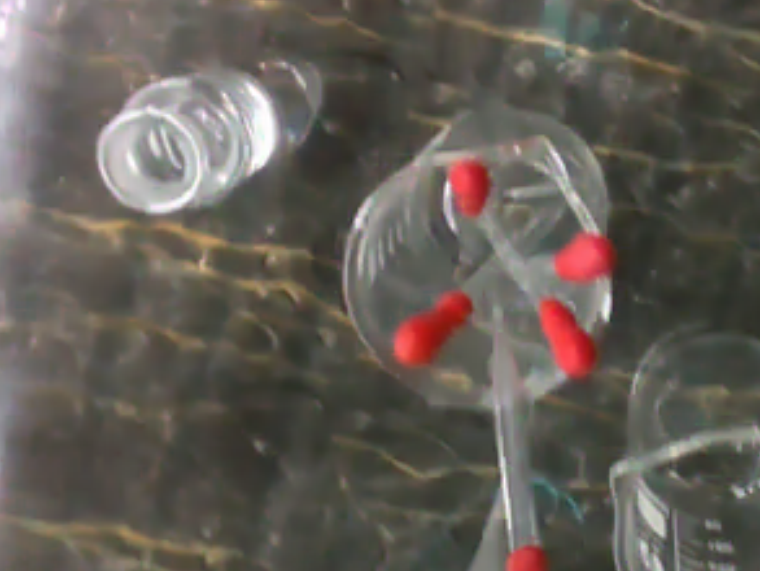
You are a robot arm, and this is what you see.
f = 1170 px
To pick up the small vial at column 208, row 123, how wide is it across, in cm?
4.7 cm.

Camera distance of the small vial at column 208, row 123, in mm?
419 mm.

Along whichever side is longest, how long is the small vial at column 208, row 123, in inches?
3.0 in.

